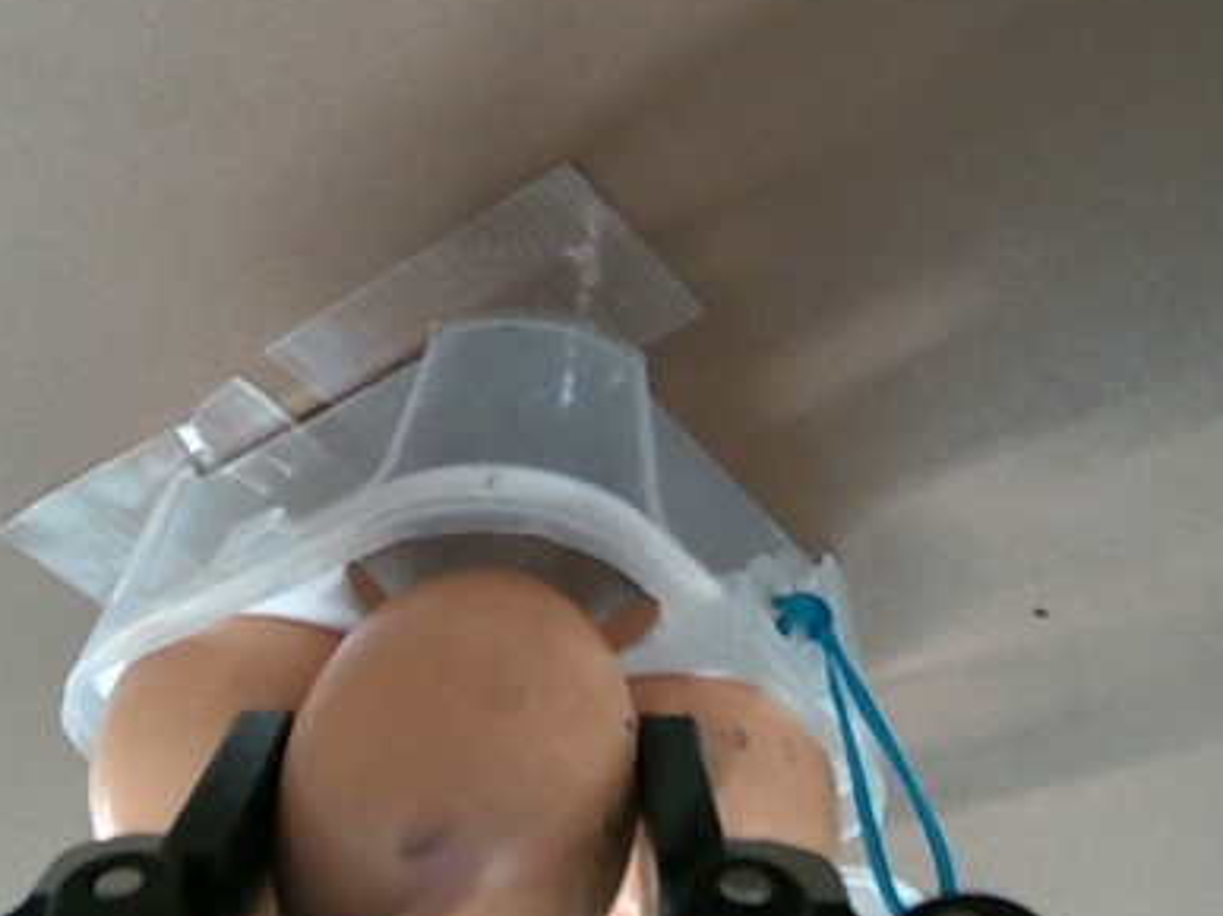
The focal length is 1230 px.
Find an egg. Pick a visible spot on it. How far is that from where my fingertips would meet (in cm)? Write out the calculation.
Where the fingertips would meet: pixel (470, 781), depth ≈ 16.4 cm
Egg: pixel (456, 803), depth ≈ 12.4 cm
Forward = object depth - fingertip depth = 12.4 - 16.4 = -4.0 cm
Right of the fingertips ≈ 0.1 cm
Down from the fingertips ≈ -1.2 cm
Total distance = √(forward² + right² + down²) = √((-4.0)² + 0.1² + (-1.2)²) = 4.2 cm
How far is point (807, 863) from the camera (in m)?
0.127
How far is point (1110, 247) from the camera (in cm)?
15.2
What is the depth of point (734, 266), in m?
0.161
